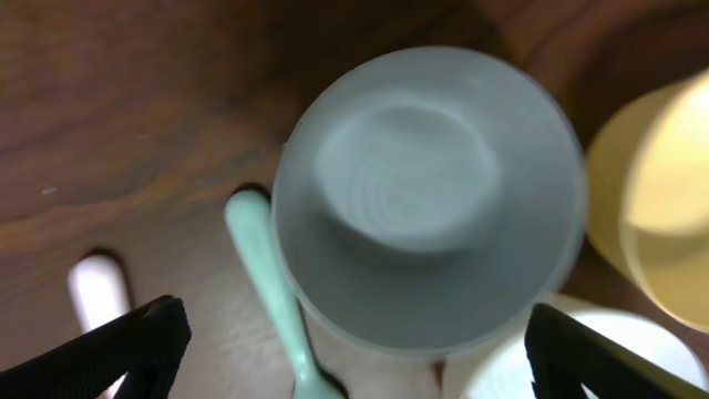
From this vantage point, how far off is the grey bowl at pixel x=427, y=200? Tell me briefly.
About 18.0 cm.
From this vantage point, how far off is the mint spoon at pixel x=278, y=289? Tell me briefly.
About 18.0 cm.
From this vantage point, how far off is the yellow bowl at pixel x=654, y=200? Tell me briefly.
About 18.9 cm.
